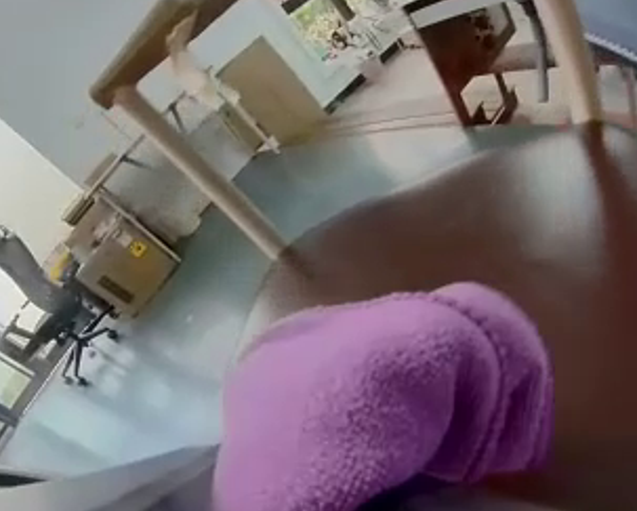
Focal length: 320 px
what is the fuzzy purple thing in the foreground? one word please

towel

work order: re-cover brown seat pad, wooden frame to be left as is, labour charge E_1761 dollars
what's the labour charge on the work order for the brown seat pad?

the labour charge is E_1761 dollars.

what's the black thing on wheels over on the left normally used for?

it's normally used for sitting on while working at a desk.

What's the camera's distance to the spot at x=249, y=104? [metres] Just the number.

2.55

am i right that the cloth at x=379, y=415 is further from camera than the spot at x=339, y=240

No

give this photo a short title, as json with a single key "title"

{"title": "soft purple fabric on a brown seat"}

